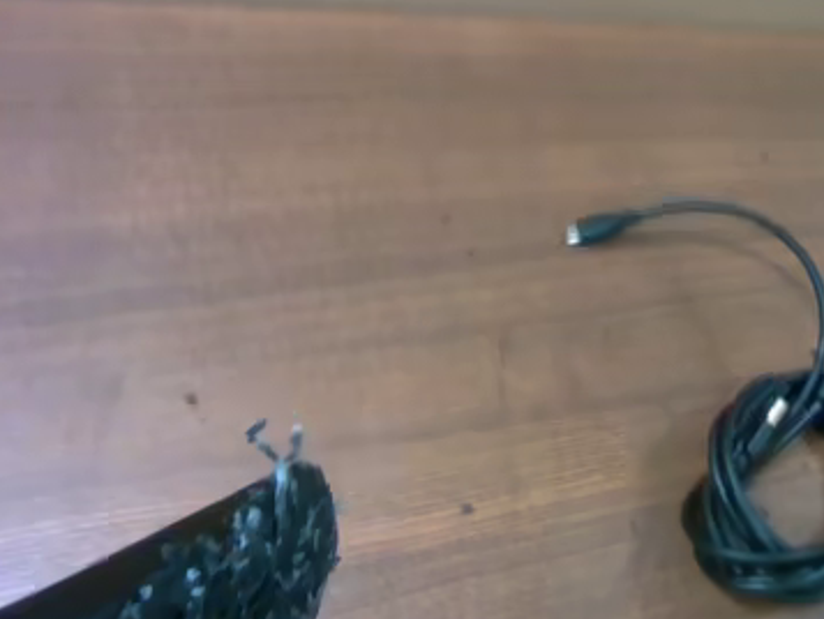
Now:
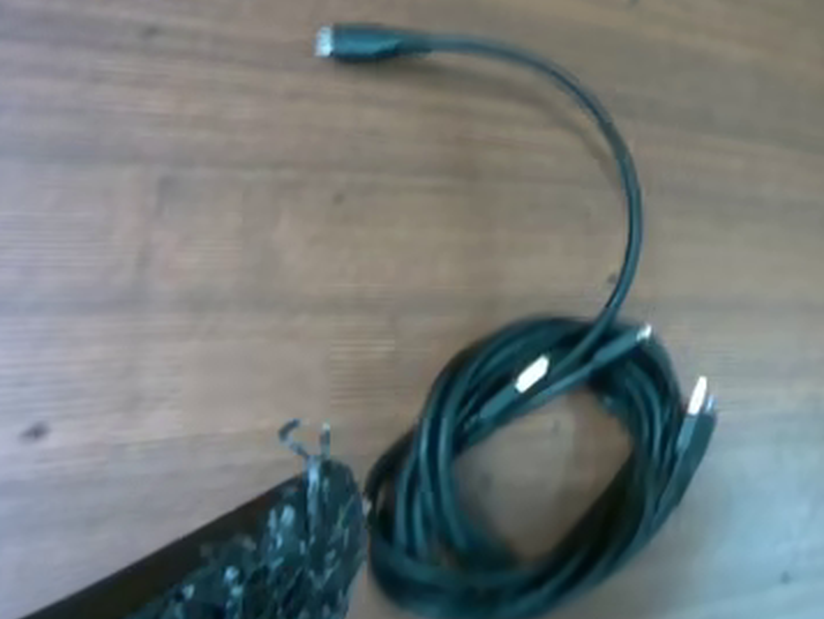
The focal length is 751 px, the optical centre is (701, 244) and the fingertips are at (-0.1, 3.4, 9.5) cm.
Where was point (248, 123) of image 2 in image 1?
[540, 296]
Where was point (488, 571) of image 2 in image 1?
[790, 552]
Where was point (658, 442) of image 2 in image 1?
out of view
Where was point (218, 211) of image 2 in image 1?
[537, 353]
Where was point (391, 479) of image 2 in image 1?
[700, 506]
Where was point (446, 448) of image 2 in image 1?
[734, 470]
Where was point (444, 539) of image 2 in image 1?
[751, 540]
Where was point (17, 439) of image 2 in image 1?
[458, 517]
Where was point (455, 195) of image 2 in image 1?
[681, 316]
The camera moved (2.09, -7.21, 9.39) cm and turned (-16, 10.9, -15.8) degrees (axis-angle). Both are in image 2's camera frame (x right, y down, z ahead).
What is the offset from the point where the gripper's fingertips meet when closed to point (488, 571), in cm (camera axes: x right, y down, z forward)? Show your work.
In image 1: (790, 552)
Lens distortion: small
Without the rotation = (790, 552) rotated by (16, -10.9, 15.8) degrees = (592, 322)
Disparity in y = 322 − 571 = -249 px
Pixels from centre = 322 − 244 = 78 px
Depth = (focal length × move down − pixels from centre × move ahead) / disparity = (751 × (-7.21) − 78 × 9.39) / (-249) = (-5414.71 − 732.42) / (-249) = -6147.13 / (-249) = 24.7 cm
Right of the camera = (x − centre x) × depth / focal length = (488 − 701) × 24.7 / 751 = -7.0 cm
Down from the camera = (y − centre y) × depth / focal length = (571 − 244) × 24.7 / 751 = 10.8 cm
From the fingertips = (right, down, depth) − fingertips = (-7.0, 10.8, 24.7) − (-0.1, 3.4, 9.5) = (-6.9, 7.4, 15.2) cm
Would closing now pinch that exact spot? no
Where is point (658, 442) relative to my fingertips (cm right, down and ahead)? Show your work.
In image 1: out of view, so can't triangulate
Estimated depth ≈ 31.2 cm
Right of the camera = (x − centre x) × depth / focal length = (658 − 701) × 31.2 / 751 = -1.8 cm
Down from the camera = (y − centre y) × depth / focal length = (442 − 244) × 31.2 / 751 = 8.2 cm
From the fingertips = (right, down, depth) − fingertips = (-1.8, 8.2, 31.2) − (-0.1, 3.4, 9.5) = (-1.7, 4.8, 21.7) cm
Would closing now pinch that exact spot? no
